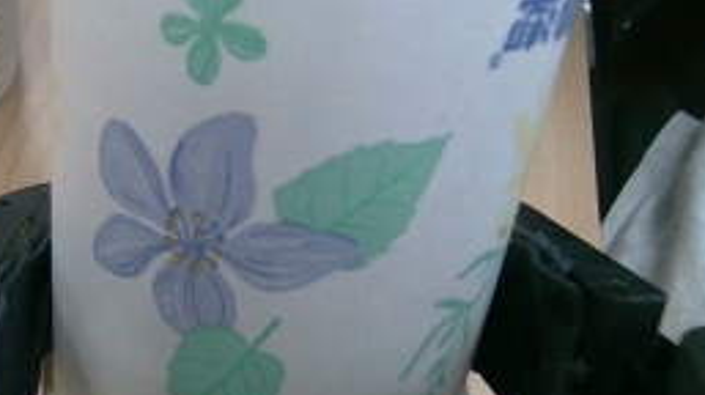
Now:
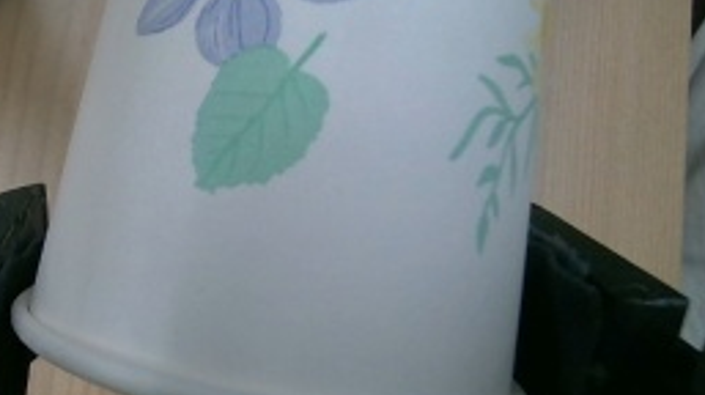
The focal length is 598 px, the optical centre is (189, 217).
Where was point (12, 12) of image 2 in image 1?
[4, 118]
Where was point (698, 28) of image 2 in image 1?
[603, 219]
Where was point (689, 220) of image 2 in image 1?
hidden
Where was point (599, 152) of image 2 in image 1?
hidden
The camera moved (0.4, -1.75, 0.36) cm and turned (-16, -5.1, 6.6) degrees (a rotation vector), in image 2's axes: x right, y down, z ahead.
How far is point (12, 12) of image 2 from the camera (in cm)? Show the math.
Same point in image 1: (4, 118)
Lens distortion: small
With the camera's turn undone = (4, 118) rotated by (16, 5.1, -6.6) degrees = (27, -40)
Shift in y = -40 - 12 = -52 px
Pixels from centre = -40 - 217 = -257 px
Depth = (focal length * move down - pixels from centre * move ahead) / shift = (598 * (-1.75) - (-257) * 0.36) / (-52) = (-1046.5 - (-92.52)) / (-52) = -953.98 / (-52) = 18.3 cm
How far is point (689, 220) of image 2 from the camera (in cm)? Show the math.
Same point in image 1: hidden, so can't triangulate
Depth ≈ 20.9 cm
